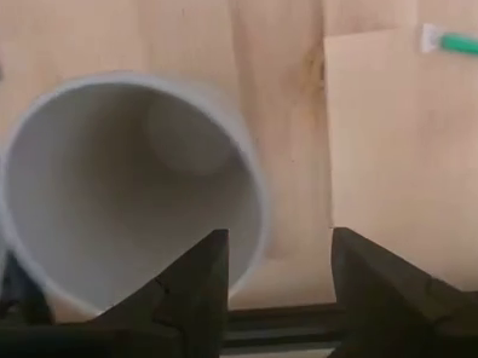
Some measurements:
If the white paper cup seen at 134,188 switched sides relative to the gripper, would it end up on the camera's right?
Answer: Yes.
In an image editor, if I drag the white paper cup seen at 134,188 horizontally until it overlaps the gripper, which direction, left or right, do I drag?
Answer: Right.
